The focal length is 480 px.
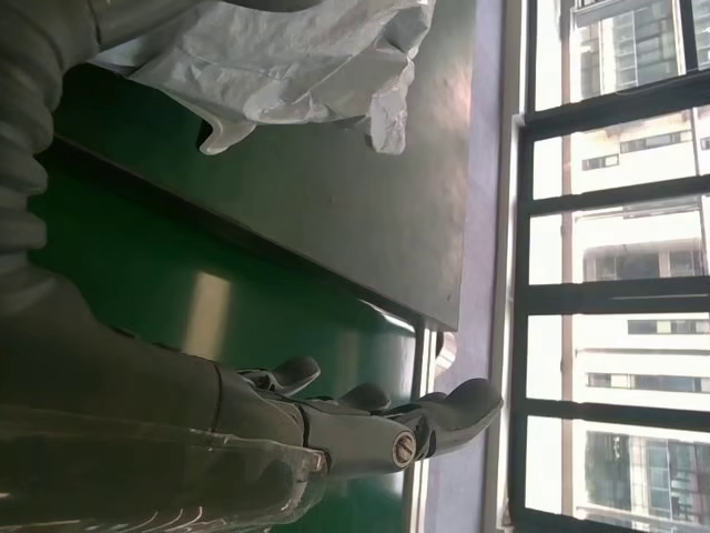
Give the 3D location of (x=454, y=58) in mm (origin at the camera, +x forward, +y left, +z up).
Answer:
(662, -139, 290)

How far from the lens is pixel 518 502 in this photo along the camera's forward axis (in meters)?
2.131

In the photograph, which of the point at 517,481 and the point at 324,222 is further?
the point at 517,481

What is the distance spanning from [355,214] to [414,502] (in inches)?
14.98

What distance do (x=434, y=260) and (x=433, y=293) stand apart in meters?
0.041

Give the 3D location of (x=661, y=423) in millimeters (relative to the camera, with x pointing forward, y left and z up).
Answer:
(2196, -1463, -749)

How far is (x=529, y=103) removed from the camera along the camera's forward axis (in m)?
2.721

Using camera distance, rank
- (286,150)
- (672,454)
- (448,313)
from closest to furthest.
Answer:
(286,150) < (448,313) < (672,454)

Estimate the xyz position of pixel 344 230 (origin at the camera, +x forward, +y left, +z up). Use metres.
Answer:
(0.436, 0.009, 0.033)

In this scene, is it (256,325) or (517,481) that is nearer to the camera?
(256,325)

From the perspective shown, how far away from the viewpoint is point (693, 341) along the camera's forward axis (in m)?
2.194

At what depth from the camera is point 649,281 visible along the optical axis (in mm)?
2282

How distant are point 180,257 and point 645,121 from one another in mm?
2793

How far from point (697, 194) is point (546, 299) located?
877 millimetres

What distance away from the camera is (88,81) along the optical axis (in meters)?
0.265

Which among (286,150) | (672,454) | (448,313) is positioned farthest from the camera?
(672,454)

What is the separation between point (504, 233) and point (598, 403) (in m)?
0.979

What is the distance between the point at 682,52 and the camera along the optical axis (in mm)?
2465

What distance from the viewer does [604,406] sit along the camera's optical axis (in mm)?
2326

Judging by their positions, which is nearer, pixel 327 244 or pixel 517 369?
pixel 327 244

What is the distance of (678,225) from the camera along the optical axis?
7.553 feet

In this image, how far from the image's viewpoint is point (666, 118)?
7.918ft

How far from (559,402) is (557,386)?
0.083 metres
